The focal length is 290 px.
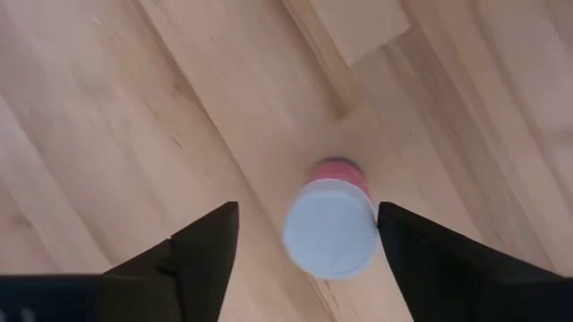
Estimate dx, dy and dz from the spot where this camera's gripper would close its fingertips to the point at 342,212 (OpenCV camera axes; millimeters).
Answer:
(12, 1, 4)

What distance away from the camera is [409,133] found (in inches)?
6.93

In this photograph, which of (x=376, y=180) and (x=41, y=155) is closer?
(x=376, y=180)

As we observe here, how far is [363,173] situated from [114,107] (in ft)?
0.597

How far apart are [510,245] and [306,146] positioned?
139 mm

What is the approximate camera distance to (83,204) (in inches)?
9.03

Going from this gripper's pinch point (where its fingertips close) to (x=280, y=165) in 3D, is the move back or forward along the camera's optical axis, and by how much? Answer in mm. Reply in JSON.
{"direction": "forward", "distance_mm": 85}

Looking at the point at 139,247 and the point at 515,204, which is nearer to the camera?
the point at 515,204

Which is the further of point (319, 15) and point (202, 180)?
point (202, 180)

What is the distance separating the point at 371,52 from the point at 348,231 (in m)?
0.113

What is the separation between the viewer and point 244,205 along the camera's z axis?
20.4 centimetres

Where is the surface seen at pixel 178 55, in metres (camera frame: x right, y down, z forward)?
(-0.071, -0.073, 0.195)

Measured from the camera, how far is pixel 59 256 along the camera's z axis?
243 millimetres

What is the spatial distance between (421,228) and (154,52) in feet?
0.646

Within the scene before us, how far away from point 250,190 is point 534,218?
0.574 feet

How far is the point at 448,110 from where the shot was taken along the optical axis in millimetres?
170

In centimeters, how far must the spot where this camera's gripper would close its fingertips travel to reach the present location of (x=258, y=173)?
9.4

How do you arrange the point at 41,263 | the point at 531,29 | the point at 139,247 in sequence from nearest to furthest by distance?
the point at 531,29 < the point at 139,247 < the point at 41,263

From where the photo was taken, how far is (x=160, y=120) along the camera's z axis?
0.673 feet

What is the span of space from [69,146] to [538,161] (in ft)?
1.043

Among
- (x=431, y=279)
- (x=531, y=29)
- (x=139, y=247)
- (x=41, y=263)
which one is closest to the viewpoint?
(x=431, y=279)

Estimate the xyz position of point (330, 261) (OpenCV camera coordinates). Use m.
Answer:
(0.018, 0.039, 0.115)

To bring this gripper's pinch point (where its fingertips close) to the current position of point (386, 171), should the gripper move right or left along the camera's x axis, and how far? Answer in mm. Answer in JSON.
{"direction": "right", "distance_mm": 53}

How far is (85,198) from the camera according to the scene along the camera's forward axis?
22.8 centimetres

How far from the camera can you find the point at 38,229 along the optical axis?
24.3 cm

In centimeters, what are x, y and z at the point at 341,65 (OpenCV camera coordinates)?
(3.5, -5.9, 17.7)

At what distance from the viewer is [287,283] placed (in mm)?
207
